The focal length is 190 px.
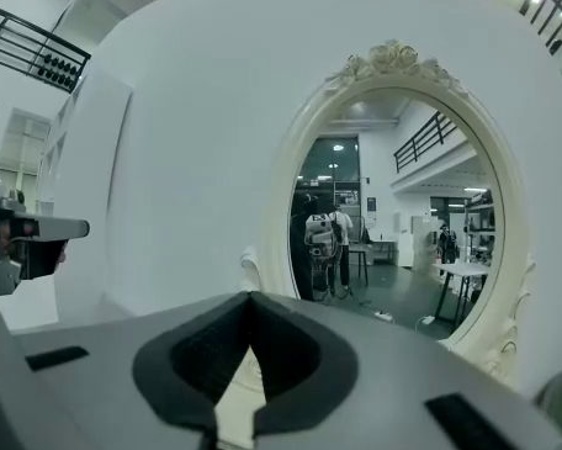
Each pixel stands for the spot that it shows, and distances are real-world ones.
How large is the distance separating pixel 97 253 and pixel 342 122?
3.408ft

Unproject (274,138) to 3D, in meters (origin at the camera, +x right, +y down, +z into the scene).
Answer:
(-0.012, -0.203, 0.412)

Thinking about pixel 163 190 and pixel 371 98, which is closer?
pixel 371 98

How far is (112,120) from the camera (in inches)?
23.00

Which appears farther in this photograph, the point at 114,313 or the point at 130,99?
the point at 130,99

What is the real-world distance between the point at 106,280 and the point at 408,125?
121.0 cm

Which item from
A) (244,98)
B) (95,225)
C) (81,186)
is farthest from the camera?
(95,225)

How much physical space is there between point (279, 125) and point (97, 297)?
1.029 metres

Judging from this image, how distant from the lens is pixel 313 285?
1.180ft

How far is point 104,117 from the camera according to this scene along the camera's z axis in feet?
1.772

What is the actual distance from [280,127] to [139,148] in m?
0.589

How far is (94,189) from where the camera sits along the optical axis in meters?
0.567

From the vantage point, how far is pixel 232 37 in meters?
0.457

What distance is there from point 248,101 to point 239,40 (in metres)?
0.298

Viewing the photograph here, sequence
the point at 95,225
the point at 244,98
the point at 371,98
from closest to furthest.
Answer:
the point at 371,98
the point at 244,98
the point at 95,225

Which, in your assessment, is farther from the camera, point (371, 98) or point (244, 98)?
point (244, 98)

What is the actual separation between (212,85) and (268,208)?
473 millimetres

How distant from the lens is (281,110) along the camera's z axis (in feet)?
1.337

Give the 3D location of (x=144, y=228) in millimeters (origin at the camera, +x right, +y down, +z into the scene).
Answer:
(-469, 23, 546)

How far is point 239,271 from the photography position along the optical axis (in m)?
0.436

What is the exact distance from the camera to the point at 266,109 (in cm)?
41.8

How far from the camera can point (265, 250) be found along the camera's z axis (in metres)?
0.341

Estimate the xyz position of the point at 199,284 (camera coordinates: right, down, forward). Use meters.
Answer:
(-0.219, 0.167, 0.472)
